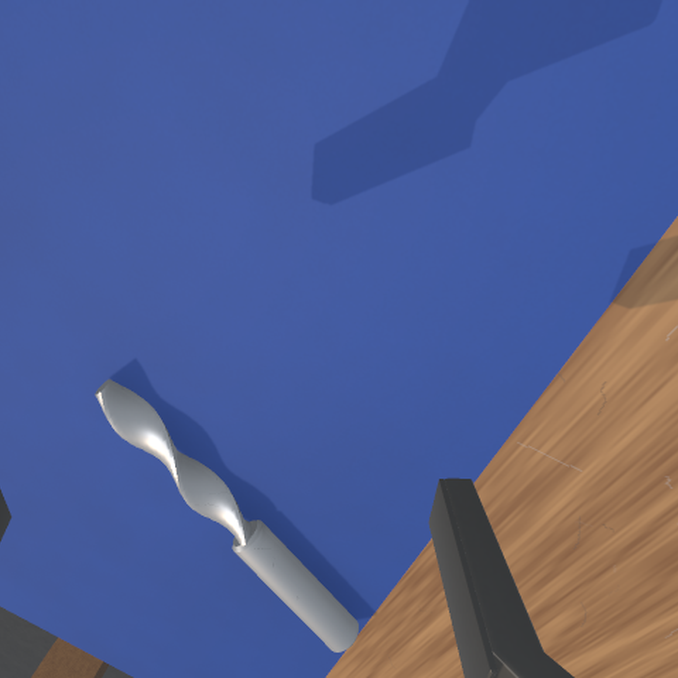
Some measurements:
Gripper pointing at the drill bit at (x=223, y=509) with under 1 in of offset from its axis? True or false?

False.

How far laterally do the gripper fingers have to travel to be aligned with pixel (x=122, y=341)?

Left 3.3 cm.

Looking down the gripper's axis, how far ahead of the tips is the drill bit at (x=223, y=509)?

4.9 cm.

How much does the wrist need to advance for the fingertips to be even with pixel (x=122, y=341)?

6.8 cm.

